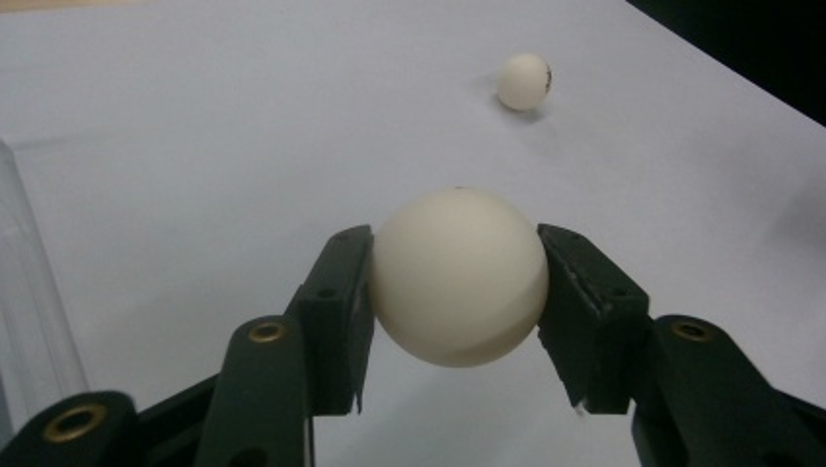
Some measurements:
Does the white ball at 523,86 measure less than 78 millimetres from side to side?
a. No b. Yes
b
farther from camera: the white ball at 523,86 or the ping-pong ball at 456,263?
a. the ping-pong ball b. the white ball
b
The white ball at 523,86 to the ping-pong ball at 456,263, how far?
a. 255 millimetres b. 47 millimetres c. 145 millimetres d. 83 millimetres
a
